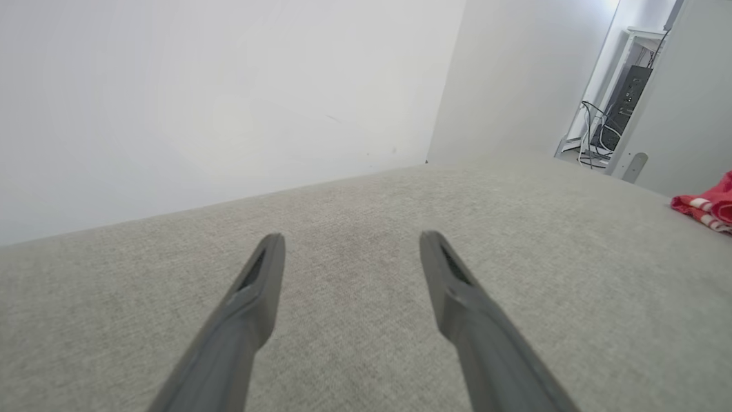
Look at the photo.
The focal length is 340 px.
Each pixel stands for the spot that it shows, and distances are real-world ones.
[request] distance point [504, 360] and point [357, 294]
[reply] approximately 11.8 centimetres
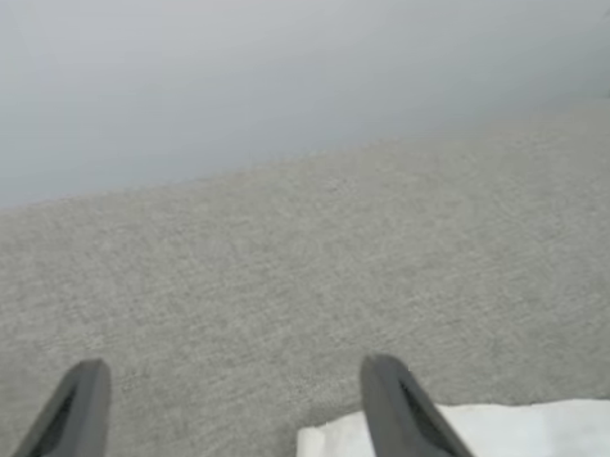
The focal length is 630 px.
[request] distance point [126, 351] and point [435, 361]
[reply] approximately 11.1 centimetres
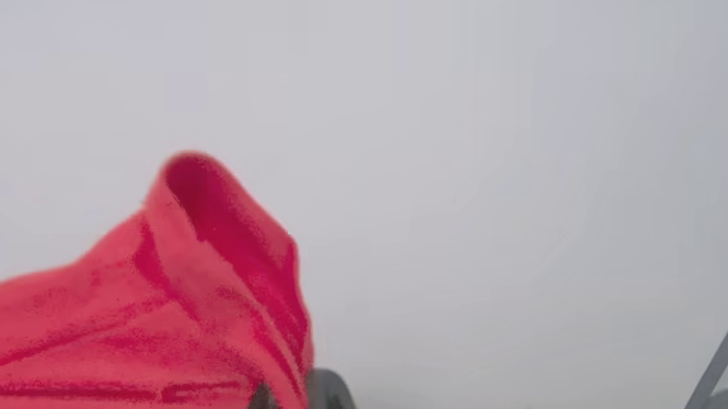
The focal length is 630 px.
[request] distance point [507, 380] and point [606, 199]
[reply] approximately 12.8 centimetres
